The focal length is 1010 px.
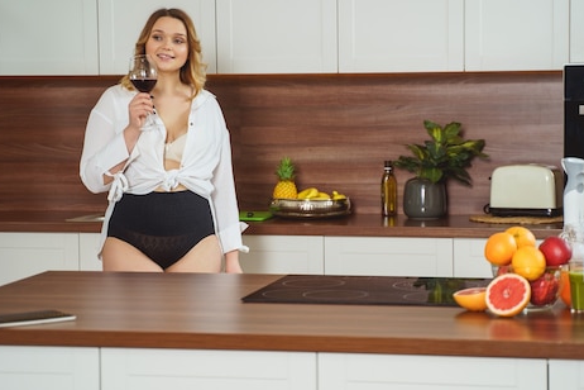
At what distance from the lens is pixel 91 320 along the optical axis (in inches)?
83.1

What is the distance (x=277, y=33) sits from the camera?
165 inches

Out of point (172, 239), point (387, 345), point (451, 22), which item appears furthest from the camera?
point (451, 22)

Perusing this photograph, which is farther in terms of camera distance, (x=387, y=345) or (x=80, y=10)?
(x=80, y=10)

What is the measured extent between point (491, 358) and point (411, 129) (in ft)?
9.06

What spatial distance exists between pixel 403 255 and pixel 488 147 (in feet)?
2.79

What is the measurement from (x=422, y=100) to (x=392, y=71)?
447 mm

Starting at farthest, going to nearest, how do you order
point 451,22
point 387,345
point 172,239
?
point 451,22, point 172,239, point 387,345

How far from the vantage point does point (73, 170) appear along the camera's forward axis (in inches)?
191

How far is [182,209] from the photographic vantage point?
3488mm

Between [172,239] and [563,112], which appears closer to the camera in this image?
[172,239]

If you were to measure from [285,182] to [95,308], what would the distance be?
224 centimetres

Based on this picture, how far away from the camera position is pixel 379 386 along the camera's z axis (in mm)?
1941

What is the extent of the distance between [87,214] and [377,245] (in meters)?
1.53

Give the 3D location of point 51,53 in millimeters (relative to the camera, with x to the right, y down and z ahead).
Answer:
(-1039, -608, 4381)

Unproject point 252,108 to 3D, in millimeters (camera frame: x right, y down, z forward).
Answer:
(-185, -403, 4702)

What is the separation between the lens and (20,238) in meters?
4.21

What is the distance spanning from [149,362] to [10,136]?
3.15 metres

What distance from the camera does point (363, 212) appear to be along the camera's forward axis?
4.64 m

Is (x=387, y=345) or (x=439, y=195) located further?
(x=439, y=195)

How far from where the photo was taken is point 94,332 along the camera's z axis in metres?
2.01

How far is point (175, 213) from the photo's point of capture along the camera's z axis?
11.4 ft

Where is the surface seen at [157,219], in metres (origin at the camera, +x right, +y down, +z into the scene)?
(-0.46, 0.08, 3.47)
